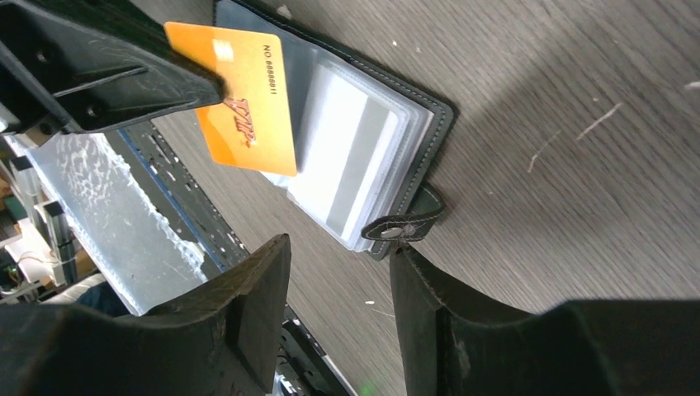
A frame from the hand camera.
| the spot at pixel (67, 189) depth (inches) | 24 |
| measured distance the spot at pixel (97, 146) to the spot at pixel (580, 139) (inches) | 19 |
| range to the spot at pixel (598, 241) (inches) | 5 |
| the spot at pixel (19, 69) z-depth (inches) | 6 |
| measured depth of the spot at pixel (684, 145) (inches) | 4 |
